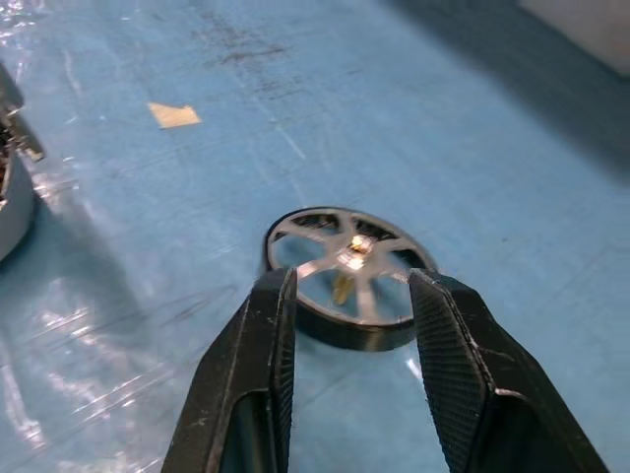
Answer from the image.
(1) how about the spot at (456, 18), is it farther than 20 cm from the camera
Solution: yes
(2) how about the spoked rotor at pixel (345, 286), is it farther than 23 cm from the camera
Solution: no
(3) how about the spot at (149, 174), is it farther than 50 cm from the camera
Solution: no
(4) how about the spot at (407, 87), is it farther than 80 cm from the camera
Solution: no
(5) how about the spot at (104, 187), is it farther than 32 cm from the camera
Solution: no
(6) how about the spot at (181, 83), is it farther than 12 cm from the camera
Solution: yes
